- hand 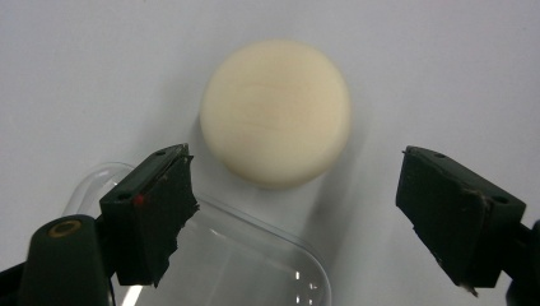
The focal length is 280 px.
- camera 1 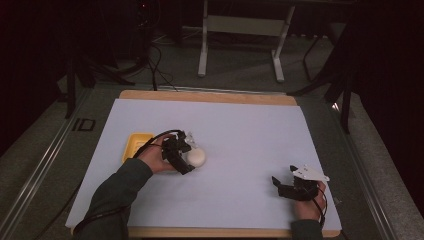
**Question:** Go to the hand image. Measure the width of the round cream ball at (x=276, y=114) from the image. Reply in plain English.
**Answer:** Looks like 6.4 cm.

